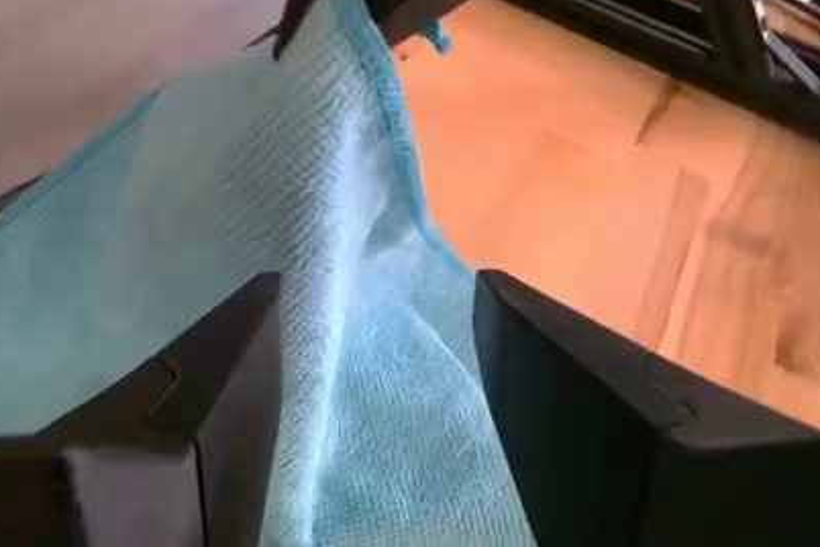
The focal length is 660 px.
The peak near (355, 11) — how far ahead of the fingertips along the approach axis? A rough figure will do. 0.05 m
